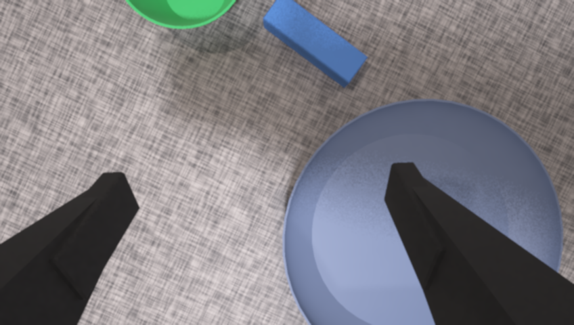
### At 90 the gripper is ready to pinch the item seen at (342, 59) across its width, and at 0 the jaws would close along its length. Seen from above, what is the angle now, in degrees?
38

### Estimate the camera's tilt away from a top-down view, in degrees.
2

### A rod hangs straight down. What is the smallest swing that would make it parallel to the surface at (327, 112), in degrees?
90

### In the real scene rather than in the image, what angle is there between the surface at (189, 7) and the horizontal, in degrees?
0

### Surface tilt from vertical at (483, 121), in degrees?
36

